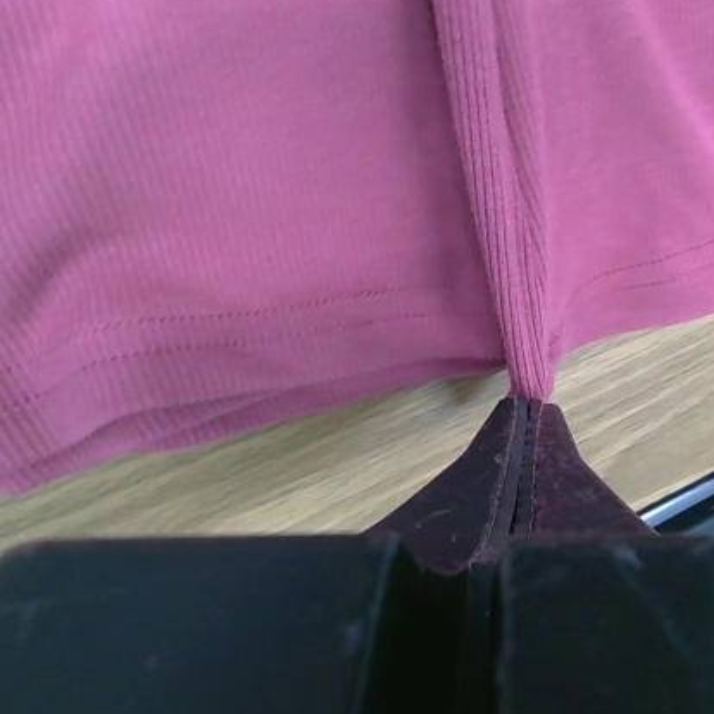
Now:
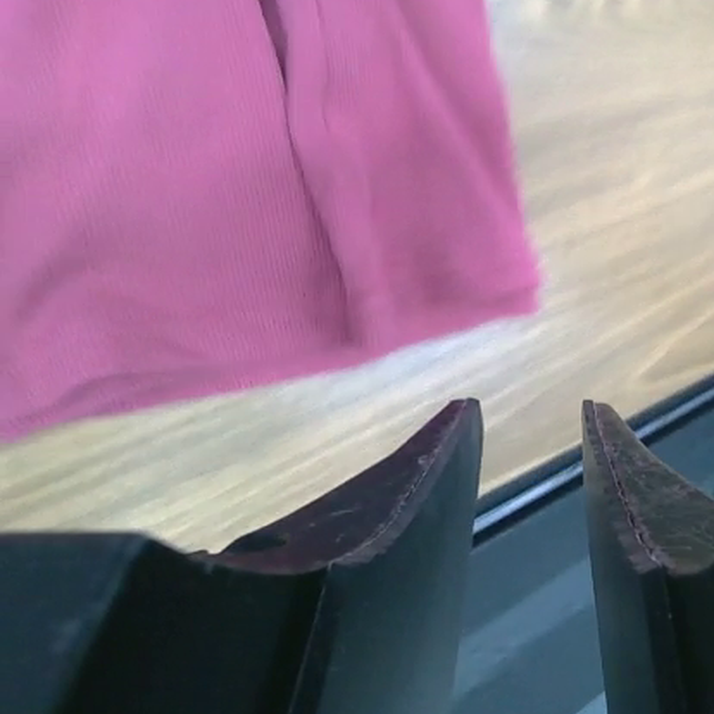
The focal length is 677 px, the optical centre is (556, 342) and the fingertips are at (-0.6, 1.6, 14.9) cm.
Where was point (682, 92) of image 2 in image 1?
out of view
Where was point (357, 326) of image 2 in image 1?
[508, 320]
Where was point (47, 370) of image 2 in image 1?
[63, 395]
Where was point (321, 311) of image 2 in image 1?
[455, 305]
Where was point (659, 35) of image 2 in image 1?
out of view
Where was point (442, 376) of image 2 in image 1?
[588, 375]
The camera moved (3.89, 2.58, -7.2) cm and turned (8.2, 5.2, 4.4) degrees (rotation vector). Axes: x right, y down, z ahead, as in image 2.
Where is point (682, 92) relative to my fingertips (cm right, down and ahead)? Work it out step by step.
Same point in image 1: out of view, so can't triangulate
Depth ≈ 31.0 cm
Right of the camera = (x − centre x) × depth ÷ focal length = (682 − 556) × 31.0 ÷ 677 = 5.8 cm
Down from the camera = (y − centre y) × depth ÷ focal length = (92 − 342) × 31.0 ÷ 677 = -11.4 cm
Offset = (right, down, depth) − fingertips = (5.8, -11.4, 31.0) − (-0.6, 1.6, 14.9) = (6.4, -13.0, 16.1) cm
Between the fingers? no
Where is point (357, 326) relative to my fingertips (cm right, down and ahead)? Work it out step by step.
Same point in image 1: (508, 320)
Lens distortion: small
With the camera's turn undone = (508, 320) rotated by (-8.2, -5.2, -4.4) degrees = (447, 424)
Parallax in y = 424 − 326 = 98 px
Pixels from centre = 424 − 342 = 82 px
Depth = (focal length × move down − pixels from centre × move ahead) ÷ parallax = (677 × 2.58 − 82 × (-7.2)) ÷ 98 = (1746.66 − (-590.4)) ÷ 98 = 2337.06 ÷ 98 = 23.8 cm
Right of the camera = (x − centre x) × depth ÷ focal length = (357 − 556) × 23.8 ÷ 677 = -7.0 cm
Down from the camera = (y − centre y) × depth ÷ focal length = (326 − 342) × 23.8 ÷ 677 = -0.6 cm
Offset = (right, down, depth) − fingertips = (-7.0, -0.6, 23.8) − (-0.6, 1.6, 14.9) = (-6.4, -2.2, 8.9) cm
Between the fingers? no
